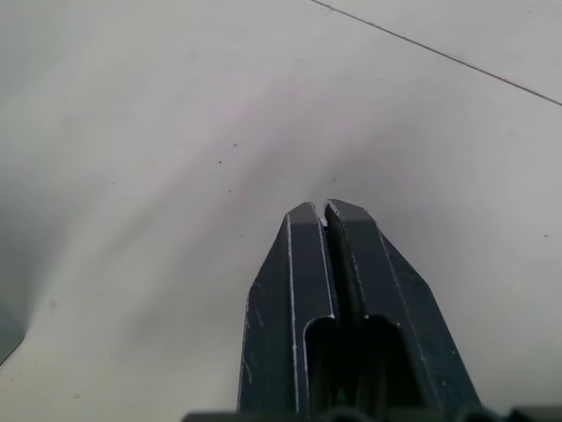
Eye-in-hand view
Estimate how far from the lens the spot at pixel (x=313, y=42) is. about 17.0 cm
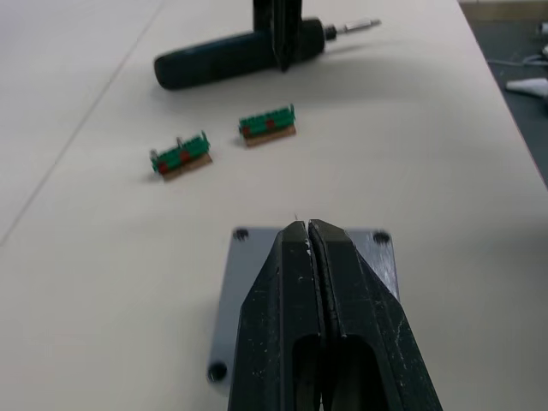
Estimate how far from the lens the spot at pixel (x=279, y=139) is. about 26.6 cm
